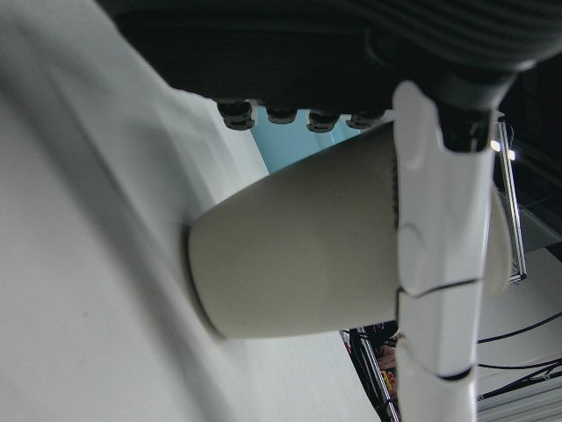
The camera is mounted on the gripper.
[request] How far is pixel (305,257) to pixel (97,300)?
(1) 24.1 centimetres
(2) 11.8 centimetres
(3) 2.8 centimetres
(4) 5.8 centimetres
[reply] (4)
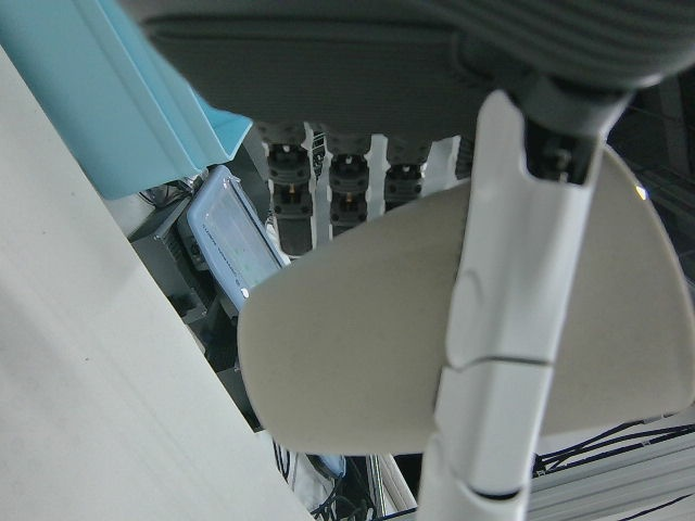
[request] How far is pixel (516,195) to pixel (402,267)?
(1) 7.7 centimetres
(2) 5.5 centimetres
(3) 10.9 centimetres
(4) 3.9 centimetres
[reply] (4)
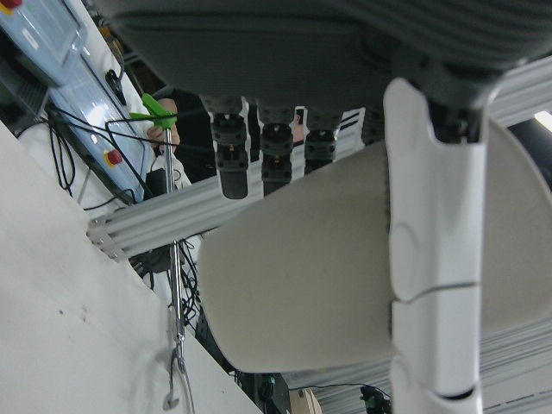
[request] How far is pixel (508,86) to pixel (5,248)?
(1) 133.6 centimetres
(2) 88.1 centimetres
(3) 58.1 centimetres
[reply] (3)
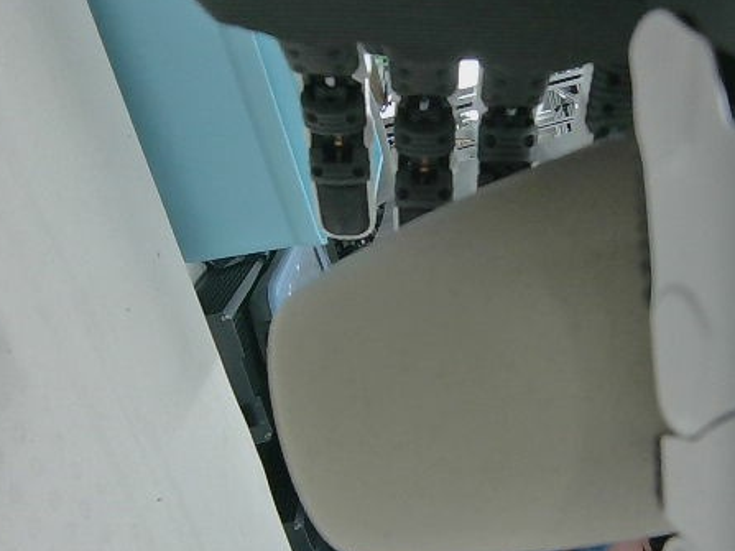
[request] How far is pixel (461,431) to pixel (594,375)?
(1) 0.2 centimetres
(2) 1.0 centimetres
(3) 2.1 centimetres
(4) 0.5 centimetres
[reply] (3)
